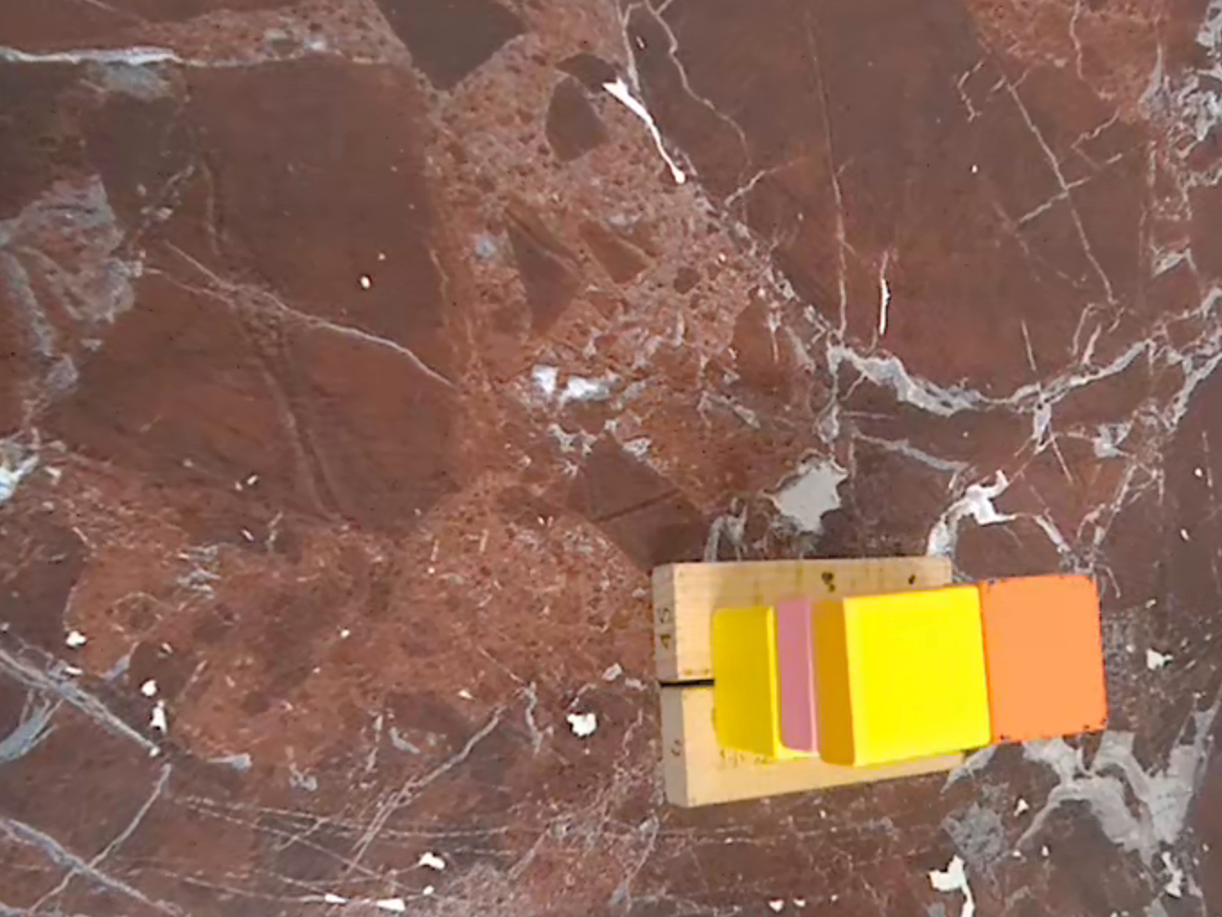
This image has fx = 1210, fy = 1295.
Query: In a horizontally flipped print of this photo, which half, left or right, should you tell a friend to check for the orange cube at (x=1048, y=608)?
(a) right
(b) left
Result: b
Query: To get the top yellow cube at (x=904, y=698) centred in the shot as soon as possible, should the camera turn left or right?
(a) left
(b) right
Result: b
